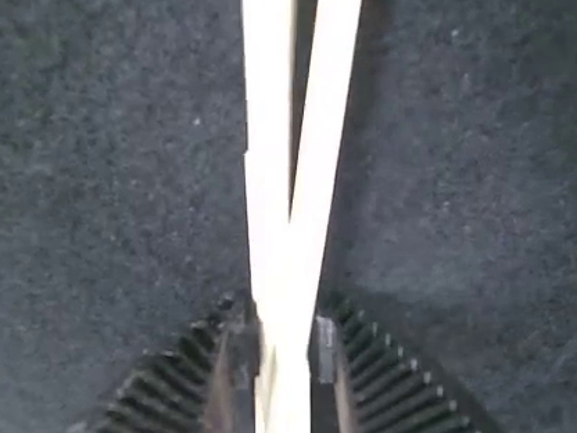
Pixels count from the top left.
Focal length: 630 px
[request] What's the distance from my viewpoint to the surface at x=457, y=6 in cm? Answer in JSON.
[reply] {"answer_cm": 9.4}
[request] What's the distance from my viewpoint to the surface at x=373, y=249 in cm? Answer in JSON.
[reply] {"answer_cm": 11.4}
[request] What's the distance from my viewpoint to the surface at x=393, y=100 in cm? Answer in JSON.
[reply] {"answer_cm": 10.1}
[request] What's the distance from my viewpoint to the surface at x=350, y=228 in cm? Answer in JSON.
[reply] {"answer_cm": 11.2}
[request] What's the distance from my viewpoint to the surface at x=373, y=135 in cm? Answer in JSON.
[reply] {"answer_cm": 10.4}
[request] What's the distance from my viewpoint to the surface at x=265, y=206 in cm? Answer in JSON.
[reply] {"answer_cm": 10.9}
